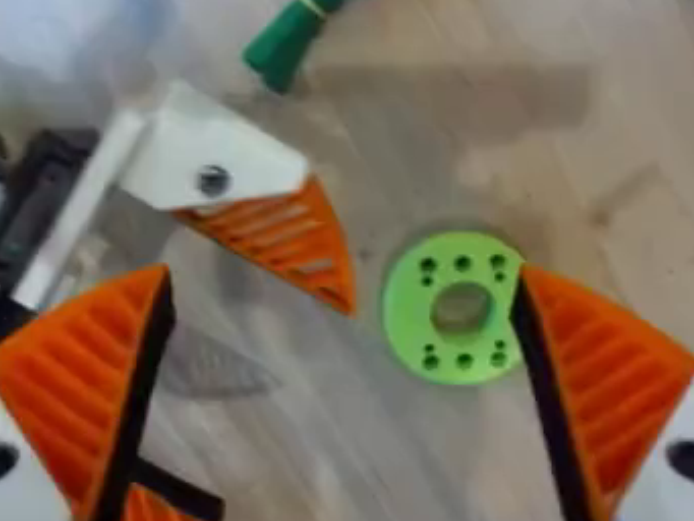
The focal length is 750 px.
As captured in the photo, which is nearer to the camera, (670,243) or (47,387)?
(47,387)

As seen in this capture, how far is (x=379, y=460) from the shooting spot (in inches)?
18.38

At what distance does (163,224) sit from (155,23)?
0.367 feet

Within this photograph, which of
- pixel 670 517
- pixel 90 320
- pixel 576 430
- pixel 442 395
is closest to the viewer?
pixel 670 517

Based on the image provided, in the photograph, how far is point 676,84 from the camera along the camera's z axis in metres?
0.42

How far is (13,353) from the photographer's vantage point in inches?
5.54

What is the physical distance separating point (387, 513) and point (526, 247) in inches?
7.52

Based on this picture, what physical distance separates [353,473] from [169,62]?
271 mm

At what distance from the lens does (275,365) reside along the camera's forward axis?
452 millimetres

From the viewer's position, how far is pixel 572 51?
414mm

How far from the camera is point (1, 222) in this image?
22.5 cm

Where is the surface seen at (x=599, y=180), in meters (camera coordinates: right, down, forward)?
(0.144, -0.046, 0.430)

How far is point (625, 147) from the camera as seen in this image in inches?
16.79

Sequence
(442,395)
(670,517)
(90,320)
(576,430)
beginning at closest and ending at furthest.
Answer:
(670,517) < (576,430) < (90,320) < (442,395)

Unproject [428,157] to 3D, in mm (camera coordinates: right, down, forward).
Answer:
(46, -58, 425)

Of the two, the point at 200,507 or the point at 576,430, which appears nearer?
the point at 576,430

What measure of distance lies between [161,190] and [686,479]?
176 mm

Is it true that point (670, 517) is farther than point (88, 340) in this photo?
No

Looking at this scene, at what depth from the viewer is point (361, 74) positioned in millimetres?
414

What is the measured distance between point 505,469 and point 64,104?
343 millimetres

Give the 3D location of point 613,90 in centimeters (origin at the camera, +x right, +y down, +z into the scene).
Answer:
(14.8, -9.5, 41.9)

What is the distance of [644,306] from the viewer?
1.470 ft

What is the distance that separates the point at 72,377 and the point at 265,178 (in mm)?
120
